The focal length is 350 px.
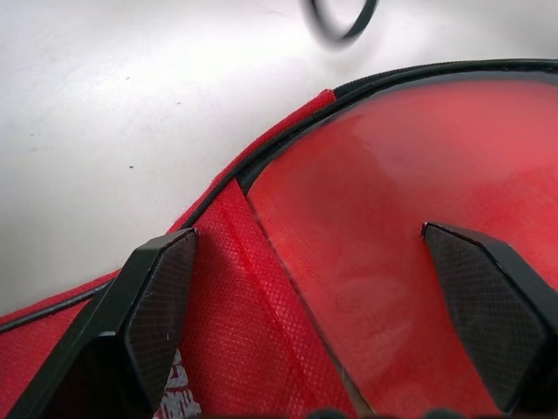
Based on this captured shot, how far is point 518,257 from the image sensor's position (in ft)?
0.236

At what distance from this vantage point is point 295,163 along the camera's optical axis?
11.3 centimetres

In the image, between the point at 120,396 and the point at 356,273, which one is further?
the point at 356,273

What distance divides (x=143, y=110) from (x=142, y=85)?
17 mm

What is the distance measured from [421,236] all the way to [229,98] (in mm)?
99

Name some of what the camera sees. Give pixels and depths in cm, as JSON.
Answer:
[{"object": "paddle", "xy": [410, 227], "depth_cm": 10.4}]

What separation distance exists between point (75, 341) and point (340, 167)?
0.282 ft

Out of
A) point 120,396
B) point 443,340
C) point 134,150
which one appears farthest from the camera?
point 134,150

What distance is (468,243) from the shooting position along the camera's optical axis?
0.259 feet

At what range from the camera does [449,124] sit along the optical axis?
0.119 metres

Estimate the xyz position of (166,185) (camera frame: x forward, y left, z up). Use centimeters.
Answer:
(13.2, 4.1, 0.9)

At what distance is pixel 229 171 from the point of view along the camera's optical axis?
0.112 metres

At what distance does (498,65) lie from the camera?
130 mm

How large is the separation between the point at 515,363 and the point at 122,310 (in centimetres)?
7.4

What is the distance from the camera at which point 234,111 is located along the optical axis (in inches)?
5.82

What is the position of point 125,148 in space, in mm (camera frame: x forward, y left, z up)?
(141, 61, 25)

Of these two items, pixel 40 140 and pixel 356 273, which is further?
pixel 40 140

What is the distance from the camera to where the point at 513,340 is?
65 mm
